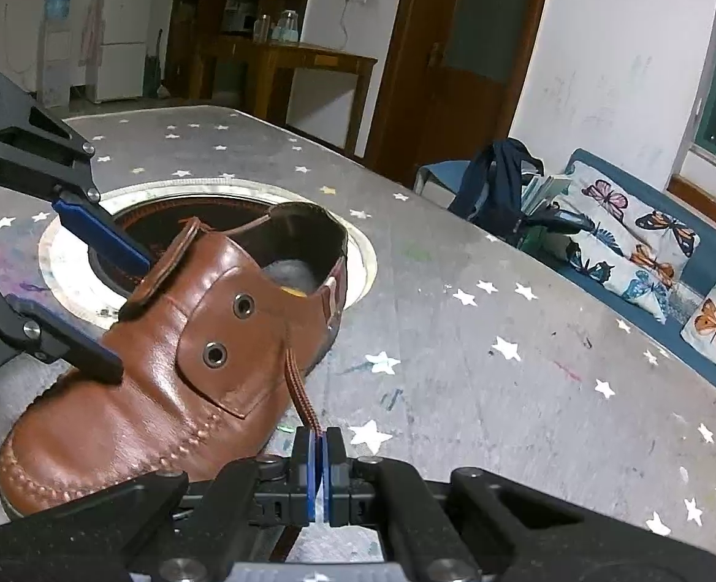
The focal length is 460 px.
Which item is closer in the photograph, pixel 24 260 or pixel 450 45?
pixel 24 260

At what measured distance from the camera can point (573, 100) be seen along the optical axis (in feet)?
5.734

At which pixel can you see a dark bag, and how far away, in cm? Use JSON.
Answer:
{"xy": [500, 179], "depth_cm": 124.8}

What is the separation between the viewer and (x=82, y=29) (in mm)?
3273

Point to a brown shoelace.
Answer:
(301, 394)

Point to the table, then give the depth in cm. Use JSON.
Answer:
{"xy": [531, 394], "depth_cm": 32.2}

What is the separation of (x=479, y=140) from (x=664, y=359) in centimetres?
215.4

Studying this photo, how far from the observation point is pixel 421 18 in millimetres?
2248

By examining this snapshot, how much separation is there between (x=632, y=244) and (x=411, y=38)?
1.659 m

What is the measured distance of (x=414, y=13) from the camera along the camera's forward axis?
2.214 m

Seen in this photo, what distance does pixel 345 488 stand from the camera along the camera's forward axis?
0.316ft

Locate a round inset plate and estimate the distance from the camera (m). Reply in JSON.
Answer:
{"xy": [218, 204], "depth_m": 0.483}

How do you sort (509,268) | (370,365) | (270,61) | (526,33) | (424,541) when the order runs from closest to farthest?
(424,541), (370,365), (509,268), (526,33), (270,61)

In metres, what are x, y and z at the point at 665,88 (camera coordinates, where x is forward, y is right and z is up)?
(1.431, 1.287, 0.859)

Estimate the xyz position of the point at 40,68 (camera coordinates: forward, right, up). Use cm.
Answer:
(315.0, -291.0, 220.4)

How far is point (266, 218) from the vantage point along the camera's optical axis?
290 mm

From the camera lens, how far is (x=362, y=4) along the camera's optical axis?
2393mm

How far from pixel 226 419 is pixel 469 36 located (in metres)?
2.641

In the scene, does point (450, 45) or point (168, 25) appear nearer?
point (450, 45)

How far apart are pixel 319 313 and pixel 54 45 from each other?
15.256 ft

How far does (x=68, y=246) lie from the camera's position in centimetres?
35.0
